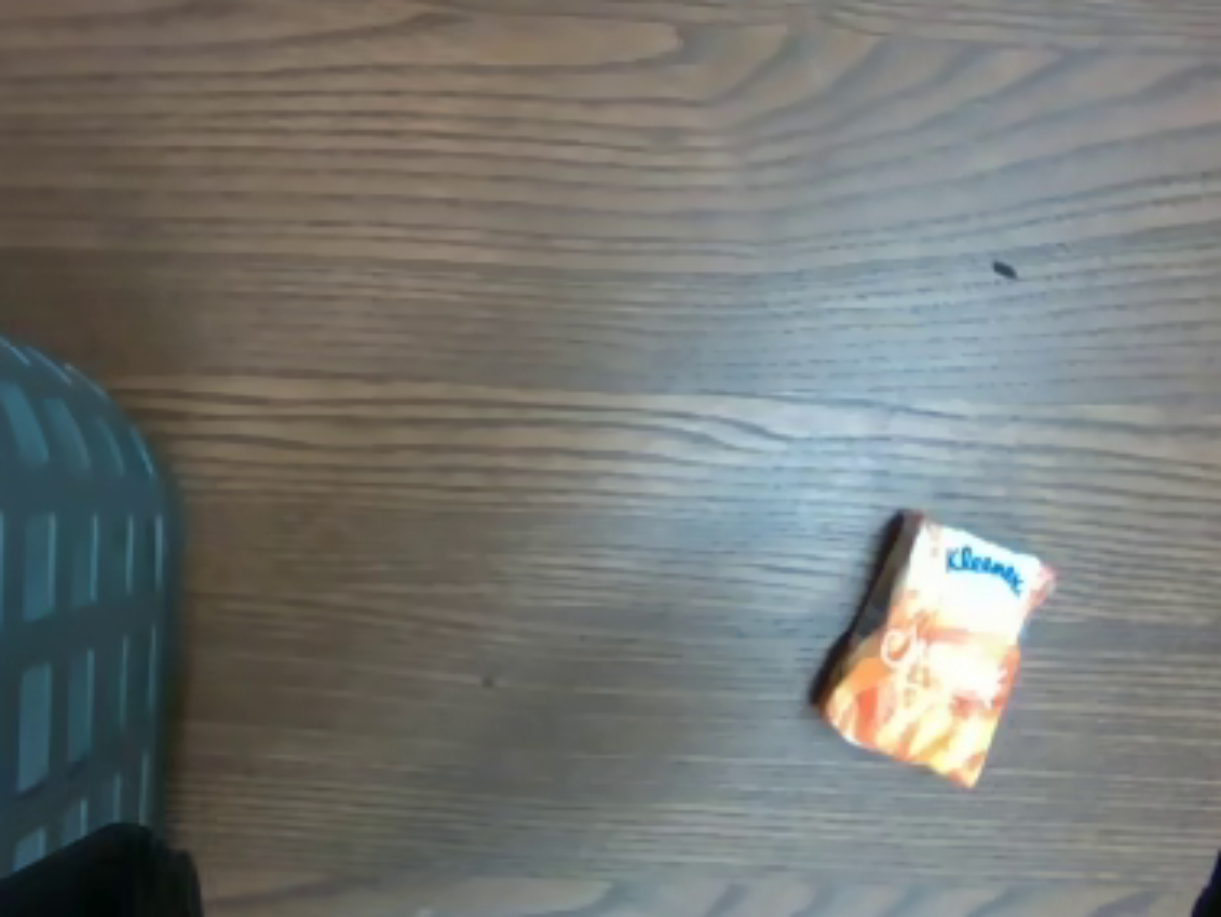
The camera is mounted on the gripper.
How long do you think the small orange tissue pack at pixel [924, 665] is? 2.9 in
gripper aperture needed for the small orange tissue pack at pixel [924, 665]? 1.9 in
